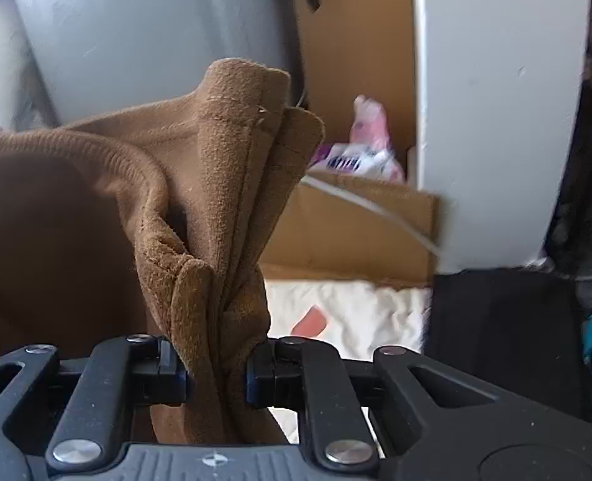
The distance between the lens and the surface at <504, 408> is 6.9 cm.
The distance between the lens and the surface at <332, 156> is 79.7 cm.
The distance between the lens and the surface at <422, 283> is 83.5 cm.
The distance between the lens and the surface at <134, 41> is 73.3 cm.
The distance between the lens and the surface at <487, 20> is 51.3 cm.
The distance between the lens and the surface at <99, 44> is 74.6 cm.
